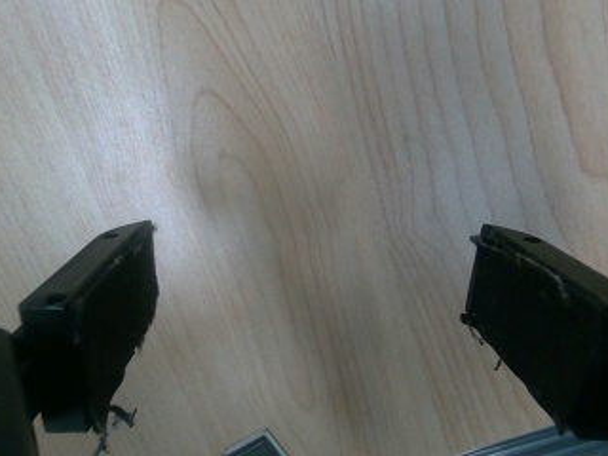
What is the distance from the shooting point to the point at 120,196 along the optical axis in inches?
5.30

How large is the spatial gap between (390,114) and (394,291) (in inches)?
2.48

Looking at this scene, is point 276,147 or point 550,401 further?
point 276,147

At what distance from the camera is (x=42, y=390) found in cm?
6.3

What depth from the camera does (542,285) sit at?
0.266ft

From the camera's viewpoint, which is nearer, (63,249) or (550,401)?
(550,401)

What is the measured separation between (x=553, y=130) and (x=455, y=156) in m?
0.034

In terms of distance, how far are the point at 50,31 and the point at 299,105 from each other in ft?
0.264

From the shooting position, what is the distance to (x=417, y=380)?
0.166 metres

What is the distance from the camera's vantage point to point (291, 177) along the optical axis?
0.459 feet

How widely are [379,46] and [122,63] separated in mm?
81

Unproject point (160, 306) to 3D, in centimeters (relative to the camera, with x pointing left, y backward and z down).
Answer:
(5.2, -14.6, 2.9)

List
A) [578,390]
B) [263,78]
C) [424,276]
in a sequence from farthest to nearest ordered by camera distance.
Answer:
[424,276], [263,78], [578,390]

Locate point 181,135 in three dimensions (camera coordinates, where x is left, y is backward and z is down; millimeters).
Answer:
(40, -132, -30)

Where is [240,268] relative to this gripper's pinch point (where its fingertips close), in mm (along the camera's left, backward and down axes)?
(22, -33, 6)

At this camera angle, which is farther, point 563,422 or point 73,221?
point 73,221

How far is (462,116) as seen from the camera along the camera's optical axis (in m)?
0.141

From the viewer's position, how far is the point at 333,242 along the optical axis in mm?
147

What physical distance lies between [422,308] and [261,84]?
99mm

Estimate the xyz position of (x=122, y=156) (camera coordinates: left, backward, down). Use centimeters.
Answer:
(6.0, -13.2, -2.4)

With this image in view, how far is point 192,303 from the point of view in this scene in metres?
0.147

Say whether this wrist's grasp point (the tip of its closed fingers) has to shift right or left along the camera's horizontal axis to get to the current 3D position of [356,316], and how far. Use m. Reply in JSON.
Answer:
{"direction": "right", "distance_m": 0.020}

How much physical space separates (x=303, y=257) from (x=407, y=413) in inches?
3.13

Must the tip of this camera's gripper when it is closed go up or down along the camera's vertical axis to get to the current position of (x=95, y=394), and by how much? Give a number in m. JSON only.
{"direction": "down", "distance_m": 0.020}

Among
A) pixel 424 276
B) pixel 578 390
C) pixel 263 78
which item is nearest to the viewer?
pixel 578 390

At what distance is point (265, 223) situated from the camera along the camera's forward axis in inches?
5.62

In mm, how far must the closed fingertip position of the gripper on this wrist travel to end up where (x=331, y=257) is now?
37
